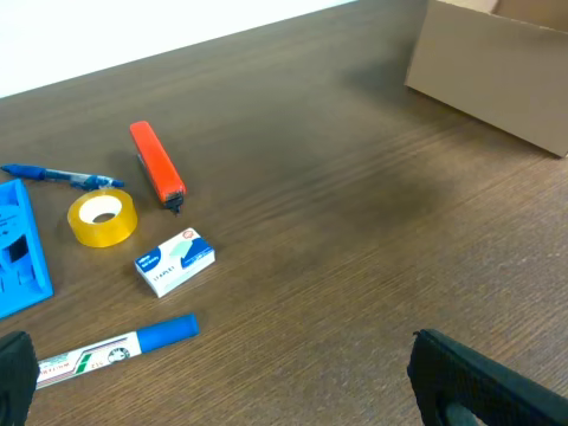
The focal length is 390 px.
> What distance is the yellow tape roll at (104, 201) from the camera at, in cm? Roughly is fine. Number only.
33
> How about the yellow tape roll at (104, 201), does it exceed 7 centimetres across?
no
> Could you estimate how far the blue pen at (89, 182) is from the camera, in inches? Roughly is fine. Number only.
14
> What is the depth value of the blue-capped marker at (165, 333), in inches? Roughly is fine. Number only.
10
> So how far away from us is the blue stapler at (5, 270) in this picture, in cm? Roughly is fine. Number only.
29
